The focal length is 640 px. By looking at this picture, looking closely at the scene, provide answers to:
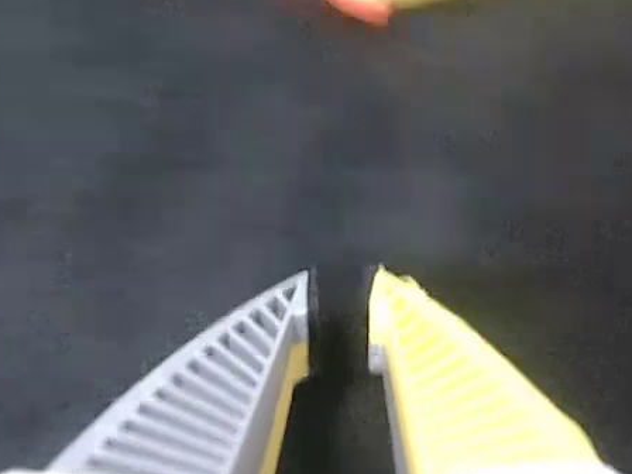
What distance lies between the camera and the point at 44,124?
13.9cm

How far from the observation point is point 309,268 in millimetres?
136

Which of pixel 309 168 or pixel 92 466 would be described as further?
pixel 309 168

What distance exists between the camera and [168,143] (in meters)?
0.138

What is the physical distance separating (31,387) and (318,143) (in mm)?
77

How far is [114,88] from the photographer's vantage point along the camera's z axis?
0.456 feet

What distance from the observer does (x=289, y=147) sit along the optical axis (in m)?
0.138

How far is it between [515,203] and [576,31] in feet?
0.136

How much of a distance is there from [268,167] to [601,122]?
0.074 meters

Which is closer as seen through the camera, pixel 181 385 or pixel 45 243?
pixel 181 385

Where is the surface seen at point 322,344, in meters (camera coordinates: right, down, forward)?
(0.001, 0.023, 0.137)

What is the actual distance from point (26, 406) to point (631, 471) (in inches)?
4.93

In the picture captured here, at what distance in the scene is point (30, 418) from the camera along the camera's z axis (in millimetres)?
136

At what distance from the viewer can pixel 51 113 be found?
0.139 m

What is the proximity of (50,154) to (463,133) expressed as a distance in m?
0.088

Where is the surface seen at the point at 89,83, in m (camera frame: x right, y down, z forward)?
(-0.049, -0.033, 0.139)

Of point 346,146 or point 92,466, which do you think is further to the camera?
point 346,146

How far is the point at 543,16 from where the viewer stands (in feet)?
0.454

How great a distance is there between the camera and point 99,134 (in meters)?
0.138

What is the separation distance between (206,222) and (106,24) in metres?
0.049

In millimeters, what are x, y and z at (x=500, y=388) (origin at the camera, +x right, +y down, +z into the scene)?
(27, 22, 95)
